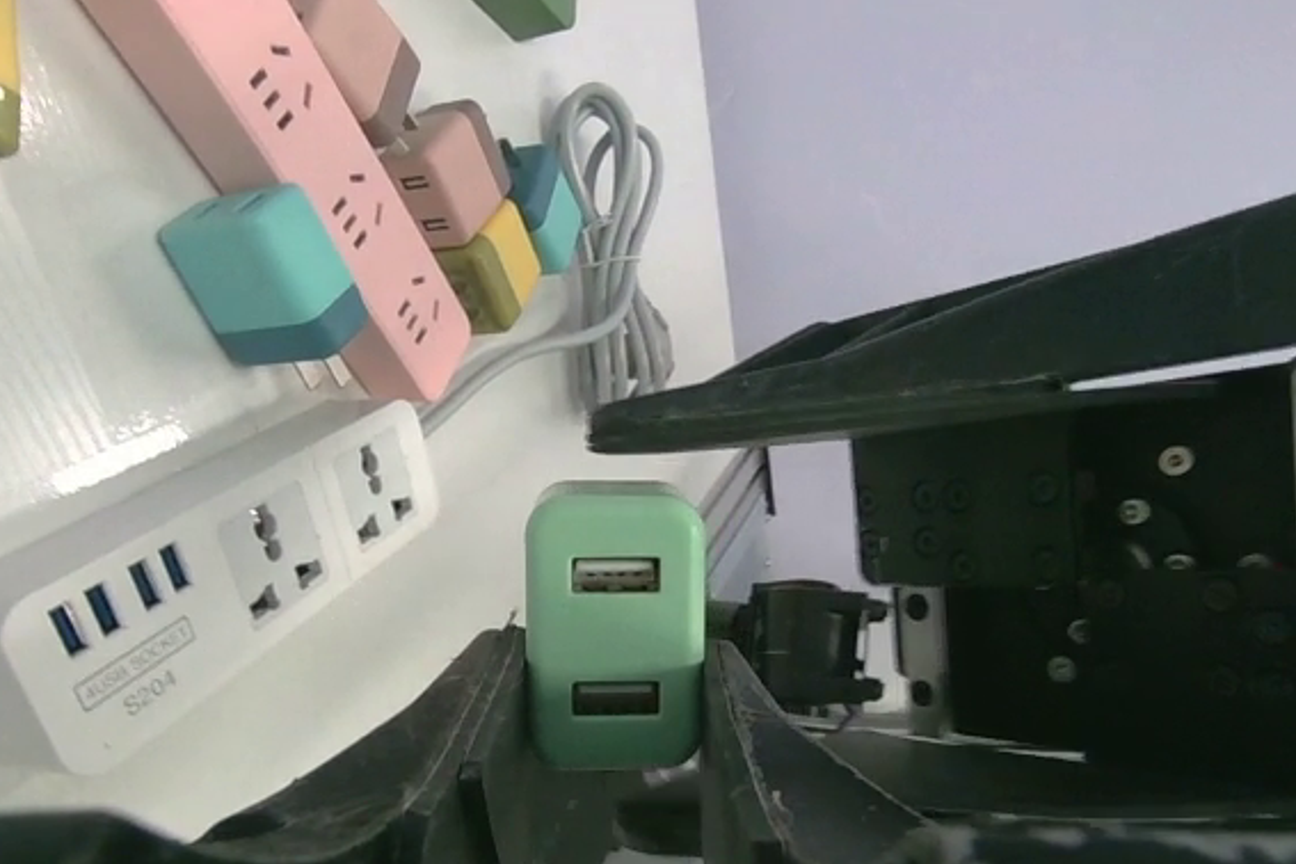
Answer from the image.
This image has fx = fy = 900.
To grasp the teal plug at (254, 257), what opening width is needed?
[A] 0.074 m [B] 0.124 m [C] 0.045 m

C

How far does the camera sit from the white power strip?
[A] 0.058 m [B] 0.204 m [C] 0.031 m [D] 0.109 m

B

